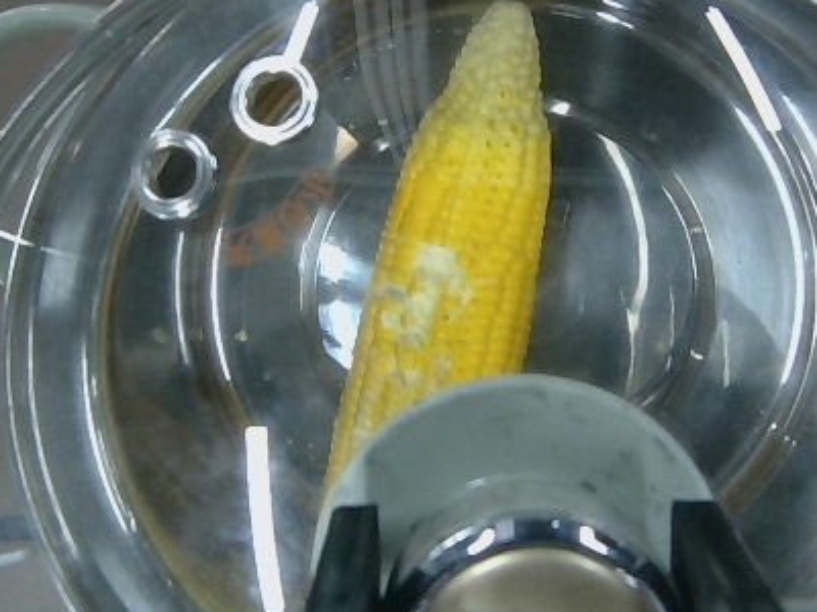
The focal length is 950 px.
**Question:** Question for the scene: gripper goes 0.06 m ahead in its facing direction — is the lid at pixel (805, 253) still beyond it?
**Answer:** yes

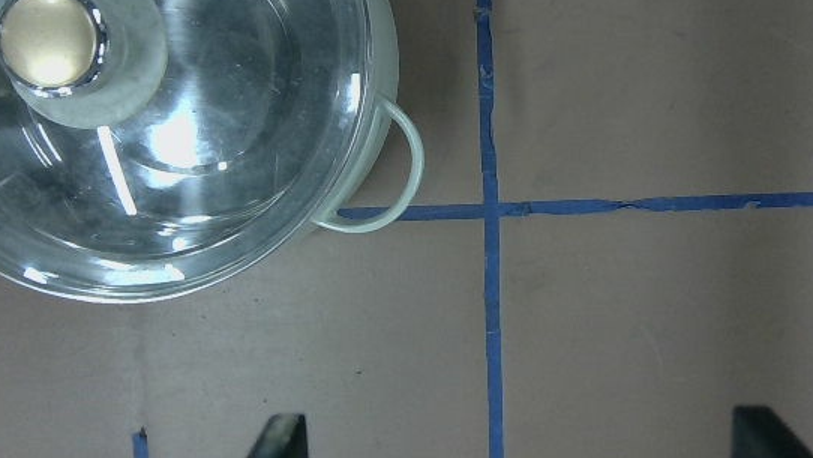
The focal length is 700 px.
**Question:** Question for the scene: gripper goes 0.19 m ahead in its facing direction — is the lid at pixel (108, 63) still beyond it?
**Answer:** no

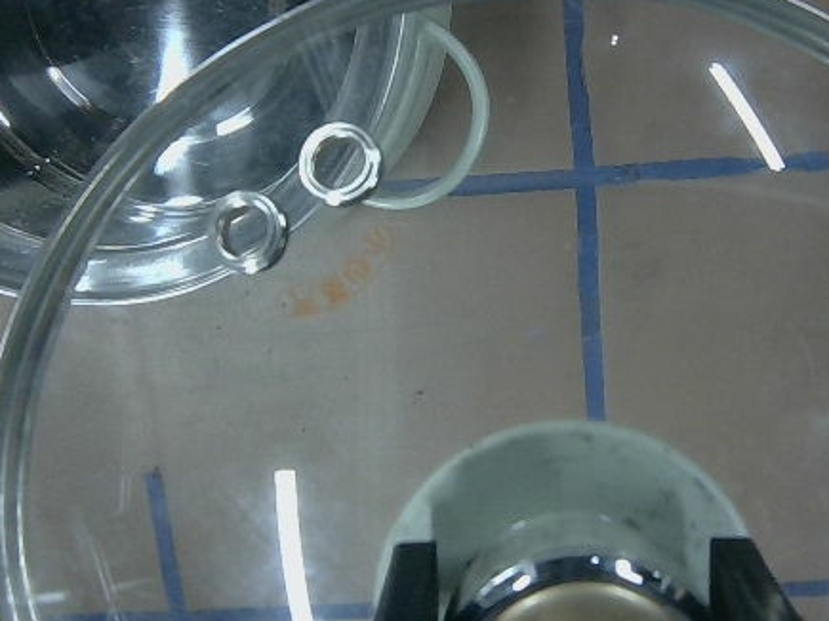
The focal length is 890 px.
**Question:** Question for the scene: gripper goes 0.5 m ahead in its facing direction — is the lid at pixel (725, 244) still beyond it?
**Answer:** no

